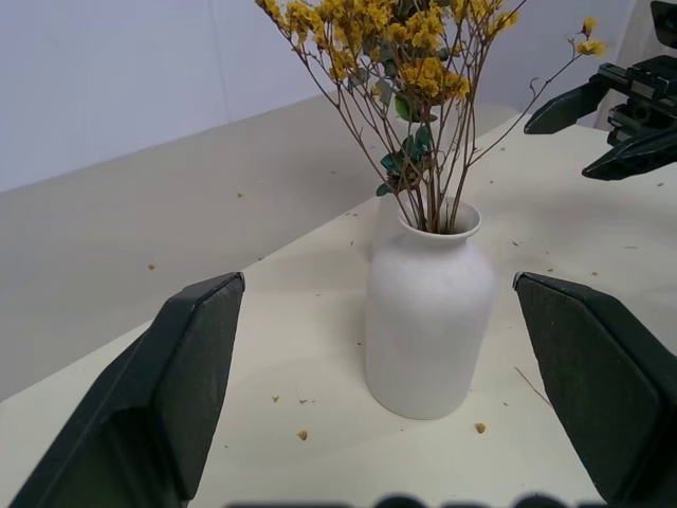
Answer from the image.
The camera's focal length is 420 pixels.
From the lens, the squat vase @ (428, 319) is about 23.0 centimeters away.
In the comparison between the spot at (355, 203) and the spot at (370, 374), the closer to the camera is the spot at (370, 374).
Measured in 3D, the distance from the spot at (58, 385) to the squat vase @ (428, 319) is 27.8 centimeters.
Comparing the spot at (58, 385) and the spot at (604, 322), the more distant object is the spot at (58, 385).
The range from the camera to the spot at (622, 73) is 30.2 centimeters.
